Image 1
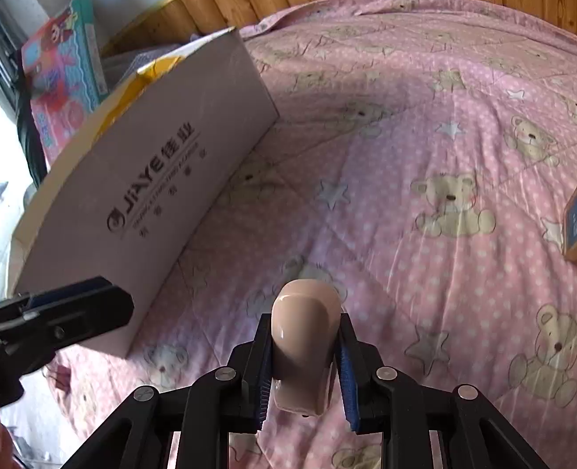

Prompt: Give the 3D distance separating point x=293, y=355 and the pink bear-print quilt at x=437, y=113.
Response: roughly 25.0cm

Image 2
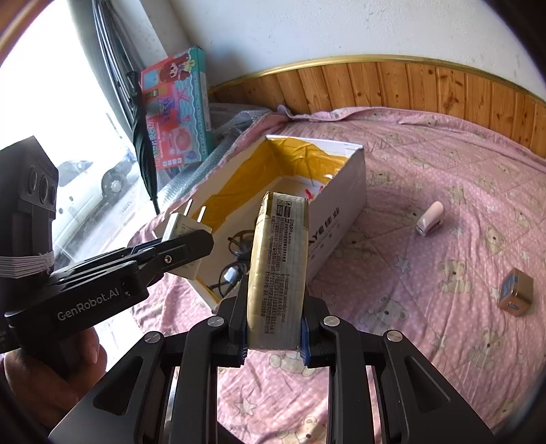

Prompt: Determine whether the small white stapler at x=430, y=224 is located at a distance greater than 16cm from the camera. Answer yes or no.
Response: yes

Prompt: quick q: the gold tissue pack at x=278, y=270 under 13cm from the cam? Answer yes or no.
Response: yes

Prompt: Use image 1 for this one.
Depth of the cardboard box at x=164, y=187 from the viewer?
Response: roughly 20.3cm

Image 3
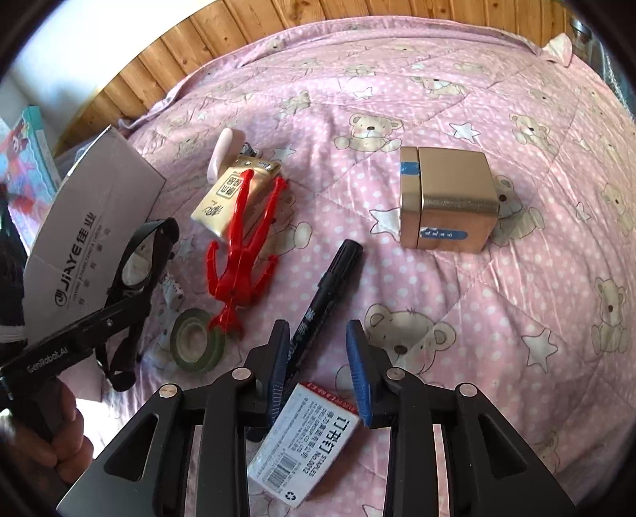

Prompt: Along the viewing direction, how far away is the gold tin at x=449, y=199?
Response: roughly 10.1cm

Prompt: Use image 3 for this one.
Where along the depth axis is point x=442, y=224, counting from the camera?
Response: roughly 11.1cm

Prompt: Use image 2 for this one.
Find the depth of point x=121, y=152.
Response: roughly 348.4cm

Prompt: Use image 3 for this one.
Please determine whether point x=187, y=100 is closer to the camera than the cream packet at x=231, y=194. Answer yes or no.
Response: no

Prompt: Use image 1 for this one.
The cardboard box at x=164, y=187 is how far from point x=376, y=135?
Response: roughly 18.9cm

